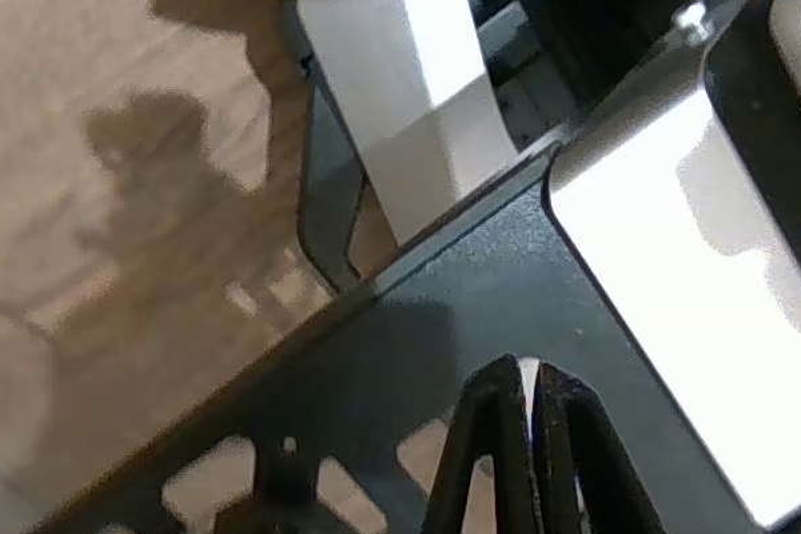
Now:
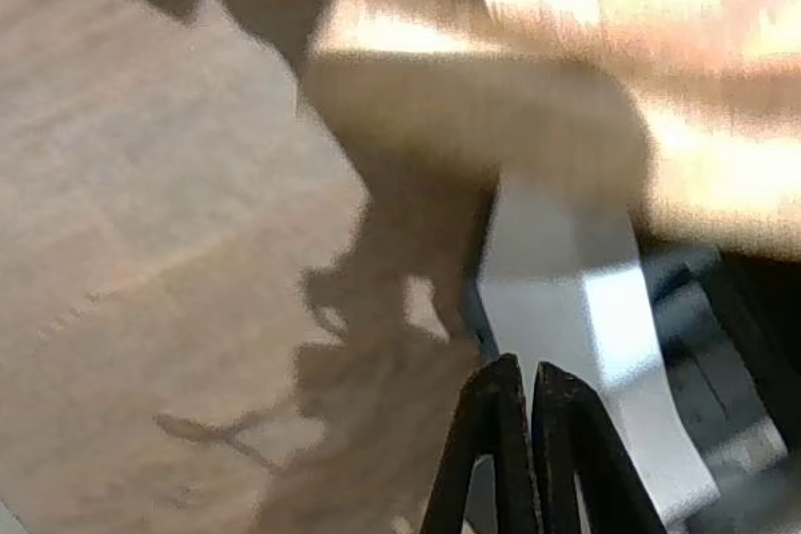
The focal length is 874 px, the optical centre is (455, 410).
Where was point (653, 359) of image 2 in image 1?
[480, 76]
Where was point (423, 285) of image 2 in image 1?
[236, 41]
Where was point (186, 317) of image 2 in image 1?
out of view
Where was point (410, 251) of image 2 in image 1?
[218, 3]
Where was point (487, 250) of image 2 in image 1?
out of view
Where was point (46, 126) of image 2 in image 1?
out of view
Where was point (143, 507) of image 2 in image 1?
out of view
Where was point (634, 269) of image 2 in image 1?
out of view
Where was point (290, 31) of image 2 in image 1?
out of view
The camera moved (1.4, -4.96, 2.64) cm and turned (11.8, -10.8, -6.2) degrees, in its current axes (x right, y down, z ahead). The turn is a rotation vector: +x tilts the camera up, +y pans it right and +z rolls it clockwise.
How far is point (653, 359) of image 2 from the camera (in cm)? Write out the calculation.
Match in image 1: (480, 76)
Lens distortion: small
With the camera's turn undone = (480, 76) rotated by (-11.8, 10.8, 6.2) degrees = (668, 277)
Shift in y = 277 − 359 = -82 px
Pixels from centre = 277 − 410 = -133 px
Depth = (focal length × move down − pixels from centre × move ahead) ÷ shift = (874 × (-4.96) − (-133) × 2.64) ÷ (-82) = (-4335.04 − (-351.12)) ÷ (-82) = -3983.92 ÷ (-82) = 48.6 cm
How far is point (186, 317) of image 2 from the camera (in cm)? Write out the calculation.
Match in image 1: out of view, so can't triangulate
Depth by eye ≈ 73.8 cm
